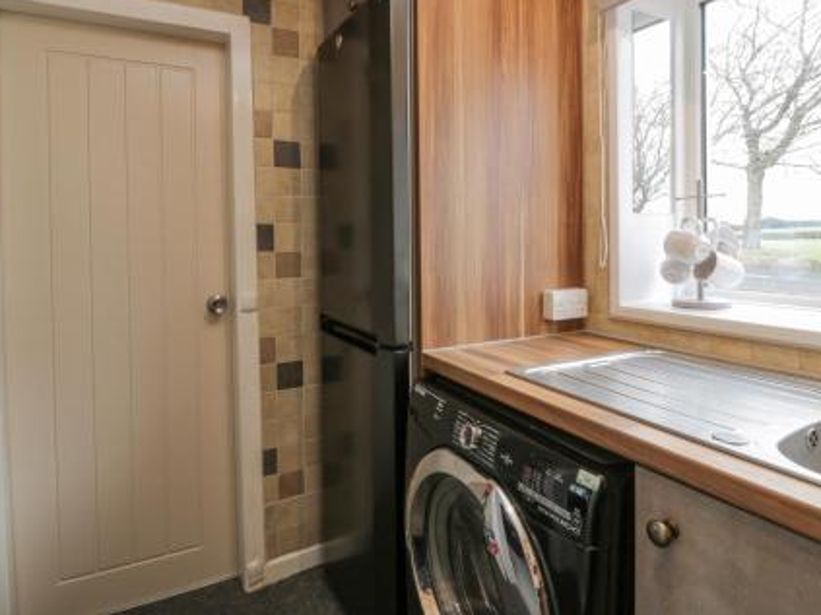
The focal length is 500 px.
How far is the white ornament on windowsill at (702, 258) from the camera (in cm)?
148.3
